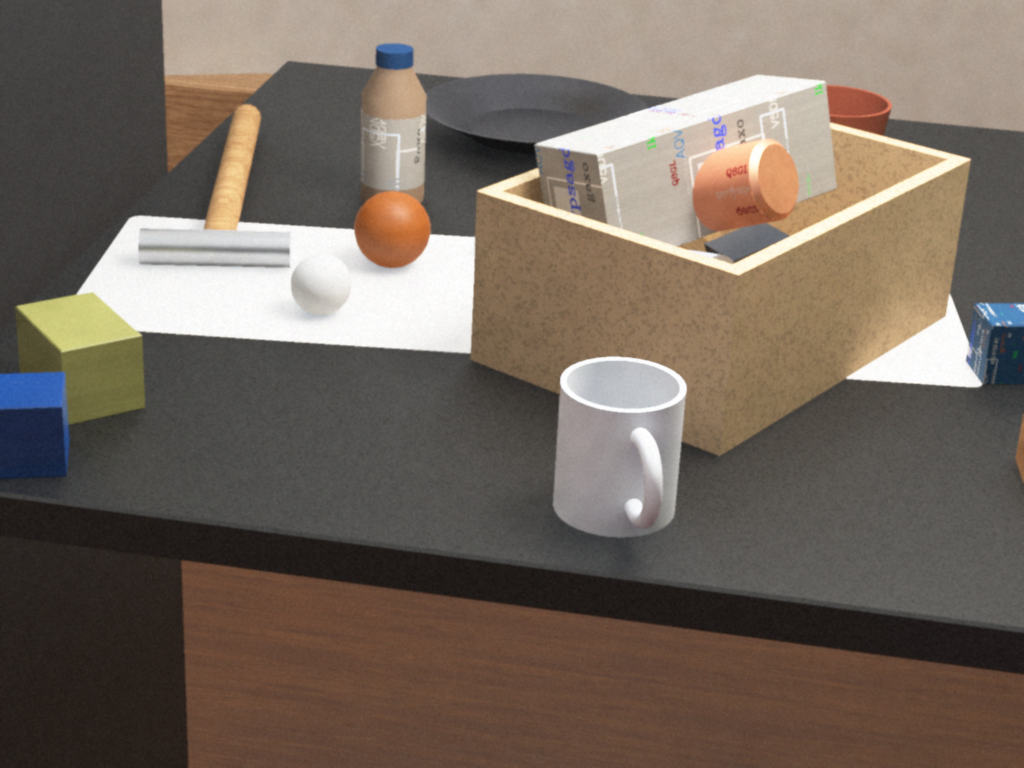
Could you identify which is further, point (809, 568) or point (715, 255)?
point (715, 255)

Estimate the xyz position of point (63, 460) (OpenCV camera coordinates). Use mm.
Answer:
(-260, 44, 1103)

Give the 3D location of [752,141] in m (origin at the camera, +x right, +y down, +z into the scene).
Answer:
(0.159, -0.160, 1.255)

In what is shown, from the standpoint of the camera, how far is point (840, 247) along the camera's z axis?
1.211 metres

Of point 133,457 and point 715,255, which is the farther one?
point 715,255

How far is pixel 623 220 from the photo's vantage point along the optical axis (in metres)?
1.208

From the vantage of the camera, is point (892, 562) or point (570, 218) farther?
point (570, 218)

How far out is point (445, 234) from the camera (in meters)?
1.488

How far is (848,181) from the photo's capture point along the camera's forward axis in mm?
1385

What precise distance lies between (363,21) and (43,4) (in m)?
2.116

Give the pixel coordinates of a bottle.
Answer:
(393, 126)

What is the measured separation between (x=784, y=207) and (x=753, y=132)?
0.063 meters

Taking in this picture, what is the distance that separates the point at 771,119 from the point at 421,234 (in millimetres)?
281

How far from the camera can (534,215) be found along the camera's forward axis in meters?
1.202

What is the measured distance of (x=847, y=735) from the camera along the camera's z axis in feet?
8.143

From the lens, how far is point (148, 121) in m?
1.913

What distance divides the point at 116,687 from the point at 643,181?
1055 millimetres

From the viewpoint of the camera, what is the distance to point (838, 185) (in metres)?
1.392
